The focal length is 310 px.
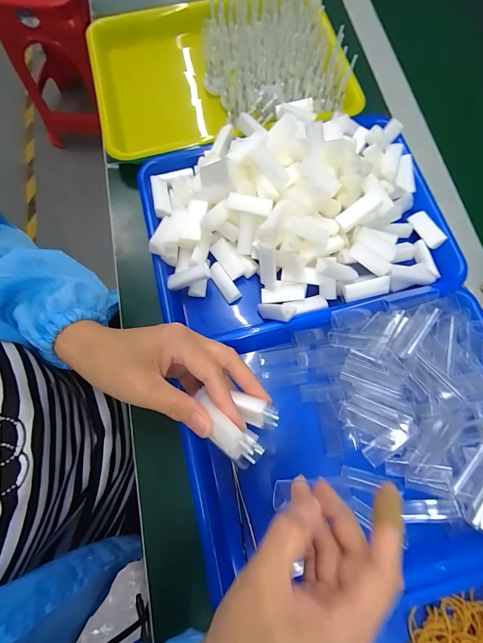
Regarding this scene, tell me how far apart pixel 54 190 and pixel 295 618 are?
67.82 inches

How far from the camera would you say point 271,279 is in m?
0.331

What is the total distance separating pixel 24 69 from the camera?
3.417 ft

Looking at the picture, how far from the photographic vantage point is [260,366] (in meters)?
0.334

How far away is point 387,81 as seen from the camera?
1511 mm

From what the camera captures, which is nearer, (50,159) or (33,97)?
(33,97)

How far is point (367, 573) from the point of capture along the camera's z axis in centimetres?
17.3

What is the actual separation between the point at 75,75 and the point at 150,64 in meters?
1.068

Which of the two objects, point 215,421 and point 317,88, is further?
point 317,88

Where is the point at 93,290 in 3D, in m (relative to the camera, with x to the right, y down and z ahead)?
(-0.134, -0.028, 0.280)

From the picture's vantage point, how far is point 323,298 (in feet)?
1.111

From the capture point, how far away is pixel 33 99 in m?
1.116

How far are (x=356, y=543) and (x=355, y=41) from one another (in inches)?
19.76

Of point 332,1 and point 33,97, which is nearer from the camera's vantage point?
point 332,1

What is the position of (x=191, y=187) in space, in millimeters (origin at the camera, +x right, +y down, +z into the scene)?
(-57, -154, 355)

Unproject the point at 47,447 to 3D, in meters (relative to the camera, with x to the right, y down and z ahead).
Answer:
(-0.145, 0.094, 0.231)

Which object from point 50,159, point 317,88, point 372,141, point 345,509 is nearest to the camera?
point 345,509

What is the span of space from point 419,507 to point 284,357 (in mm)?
189

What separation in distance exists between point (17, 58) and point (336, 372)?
1.422m

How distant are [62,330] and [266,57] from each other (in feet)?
1.462

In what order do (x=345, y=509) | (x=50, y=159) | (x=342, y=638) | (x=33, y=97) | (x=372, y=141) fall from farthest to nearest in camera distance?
(x=50, y=159), (x=33, y=97), (x=372, y=141), (x=345, y=509), (x=342, y=638)

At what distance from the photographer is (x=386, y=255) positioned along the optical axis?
33.0 cm

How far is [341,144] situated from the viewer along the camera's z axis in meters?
0.306
